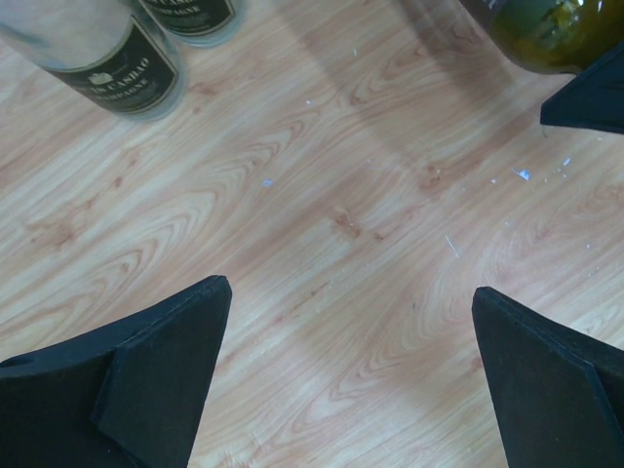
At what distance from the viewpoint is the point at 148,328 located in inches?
3.90

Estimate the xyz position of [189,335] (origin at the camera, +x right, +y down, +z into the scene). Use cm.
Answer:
(-3.3, 2.8, 11.7)

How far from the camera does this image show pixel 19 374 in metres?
0.066

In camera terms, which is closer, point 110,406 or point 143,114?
point 110,406

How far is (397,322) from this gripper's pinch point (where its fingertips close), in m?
0.234

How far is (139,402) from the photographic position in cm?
9.2

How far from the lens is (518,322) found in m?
0.104

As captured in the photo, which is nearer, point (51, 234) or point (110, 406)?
point (110, 406)

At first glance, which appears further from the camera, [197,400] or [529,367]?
[197,400]

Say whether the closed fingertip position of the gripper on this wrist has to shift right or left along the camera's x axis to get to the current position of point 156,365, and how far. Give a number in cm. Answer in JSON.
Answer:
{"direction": "left", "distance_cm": 4.9}

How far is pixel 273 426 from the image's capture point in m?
0.369

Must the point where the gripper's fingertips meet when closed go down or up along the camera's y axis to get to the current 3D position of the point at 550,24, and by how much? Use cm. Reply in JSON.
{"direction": "up", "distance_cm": 12.7}

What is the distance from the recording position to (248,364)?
37.5cm

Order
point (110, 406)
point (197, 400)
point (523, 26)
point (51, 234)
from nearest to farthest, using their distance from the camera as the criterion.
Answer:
point (110, 406) < point (197, 400) < point (523, 26) < point (51, 234)

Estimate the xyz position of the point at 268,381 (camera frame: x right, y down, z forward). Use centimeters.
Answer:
(-3.7, 13.0, 37.2)

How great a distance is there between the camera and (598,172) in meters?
0.360

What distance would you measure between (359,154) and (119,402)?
0.326 metres

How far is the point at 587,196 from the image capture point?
35.9 centimetres

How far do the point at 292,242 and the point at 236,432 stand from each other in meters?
0.173

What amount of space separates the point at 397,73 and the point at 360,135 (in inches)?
2.67

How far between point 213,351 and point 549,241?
0.332m

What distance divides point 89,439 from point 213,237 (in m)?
0.318

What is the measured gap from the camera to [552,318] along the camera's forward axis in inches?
13.91

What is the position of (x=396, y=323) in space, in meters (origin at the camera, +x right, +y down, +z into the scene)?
(0.075, 0.079, 0.366)

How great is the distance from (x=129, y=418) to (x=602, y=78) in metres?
0.249

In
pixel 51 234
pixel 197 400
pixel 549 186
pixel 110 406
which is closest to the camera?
pixel 110 406

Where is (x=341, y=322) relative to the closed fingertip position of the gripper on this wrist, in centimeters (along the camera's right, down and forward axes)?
(1.3, 5.8, 22.2)
